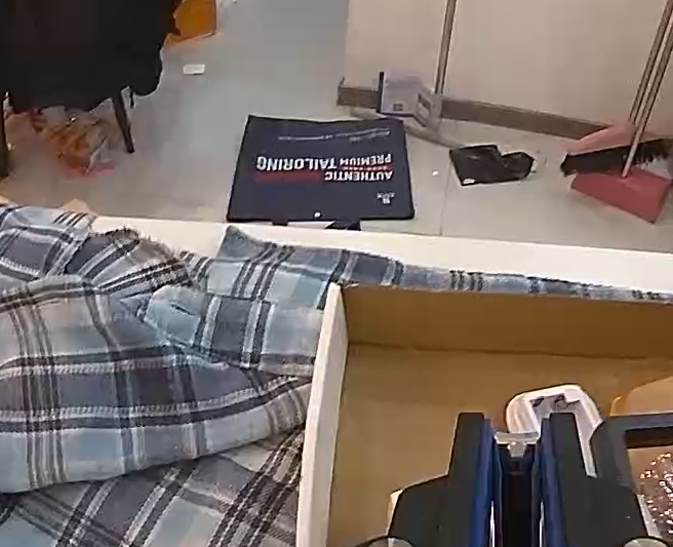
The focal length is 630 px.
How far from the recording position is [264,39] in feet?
6.73

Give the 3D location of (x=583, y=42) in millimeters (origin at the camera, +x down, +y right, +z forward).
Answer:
(-597, 603, 1441)

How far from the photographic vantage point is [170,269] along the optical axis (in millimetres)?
303

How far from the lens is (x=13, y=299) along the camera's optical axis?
0.27 m

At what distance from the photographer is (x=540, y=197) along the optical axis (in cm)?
148.2

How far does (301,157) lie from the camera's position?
1.57m

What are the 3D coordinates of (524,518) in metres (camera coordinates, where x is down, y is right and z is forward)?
(0.040, 0.029, 0.094)

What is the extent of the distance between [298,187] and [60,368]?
126.5 cm

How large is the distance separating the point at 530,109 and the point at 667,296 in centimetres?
145.3

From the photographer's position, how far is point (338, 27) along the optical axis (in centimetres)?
211.8

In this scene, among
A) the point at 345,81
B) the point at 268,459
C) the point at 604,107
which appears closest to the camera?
the point at 268,459

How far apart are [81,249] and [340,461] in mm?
171

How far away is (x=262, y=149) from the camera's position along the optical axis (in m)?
1.60

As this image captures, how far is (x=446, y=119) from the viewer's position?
1.69 metres

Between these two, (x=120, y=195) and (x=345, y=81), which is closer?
(x=120, y=195)

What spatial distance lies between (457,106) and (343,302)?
5.011ft

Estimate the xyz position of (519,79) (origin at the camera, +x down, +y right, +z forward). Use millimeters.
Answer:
(-519, 469, 1569)

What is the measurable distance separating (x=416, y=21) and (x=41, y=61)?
3.035 ft

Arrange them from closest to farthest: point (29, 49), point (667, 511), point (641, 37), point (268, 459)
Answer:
point (667, 511)
point (268, 459)
point (29, 49)
point (641, 37)

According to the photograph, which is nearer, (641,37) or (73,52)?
(73,52)

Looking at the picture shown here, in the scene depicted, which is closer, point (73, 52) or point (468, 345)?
point (468, 345)

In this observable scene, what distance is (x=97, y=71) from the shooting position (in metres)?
1.25

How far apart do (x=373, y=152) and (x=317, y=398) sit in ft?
4.66
